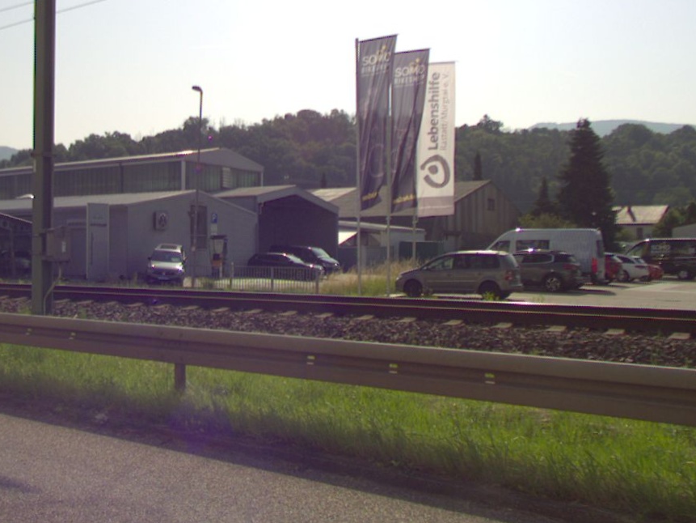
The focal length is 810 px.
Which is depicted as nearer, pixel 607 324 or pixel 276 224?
pixel 607 324

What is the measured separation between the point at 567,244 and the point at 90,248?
21.7 metres

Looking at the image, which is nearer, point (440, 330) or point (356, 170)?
point (440, 330)

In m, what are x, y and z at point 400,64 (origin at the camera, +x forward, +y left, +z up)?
(31.47, -1.91, 7.26)

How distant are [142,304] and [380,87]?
17255 mm

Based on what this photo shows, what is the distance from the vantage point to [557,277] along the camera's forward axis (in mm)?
35346

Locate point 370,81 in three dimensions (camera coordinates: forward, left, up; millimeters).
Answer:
(29237, -753, 6199)

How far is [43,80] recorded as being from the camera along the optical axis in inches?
459

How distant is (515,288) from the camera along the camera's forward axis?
29268mm

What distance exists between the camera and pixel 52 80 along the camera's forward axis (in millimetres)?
11708

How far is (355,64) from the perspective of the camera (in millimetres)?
29609

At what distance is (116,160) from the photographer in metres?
56.9

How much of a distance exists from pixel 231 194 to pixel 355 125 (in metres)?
25.9

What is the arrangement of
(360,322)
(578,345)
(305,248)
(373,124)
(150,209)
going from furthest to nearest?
(305,248)
(150,209)
(373,124)
(360,322)
(578,345)

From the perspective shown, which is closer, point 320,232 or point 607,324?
point 607,324

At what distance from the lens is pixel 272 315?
11752mm

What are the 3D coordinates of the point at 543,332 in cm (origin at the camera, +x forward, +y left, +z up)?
(996, -215, -77)

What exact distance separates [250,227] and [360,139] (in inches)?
895

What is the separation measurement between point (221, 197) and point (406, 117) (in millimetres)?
24215

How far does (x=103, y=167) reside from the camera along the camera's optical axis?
57.6 metres

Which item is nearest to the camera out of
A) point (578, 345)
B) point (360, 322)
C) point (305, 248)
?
point (578, 345)

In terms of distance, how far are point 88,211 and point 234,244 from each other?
1046 cm

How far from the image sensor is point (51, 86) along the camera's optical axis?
38.3ft
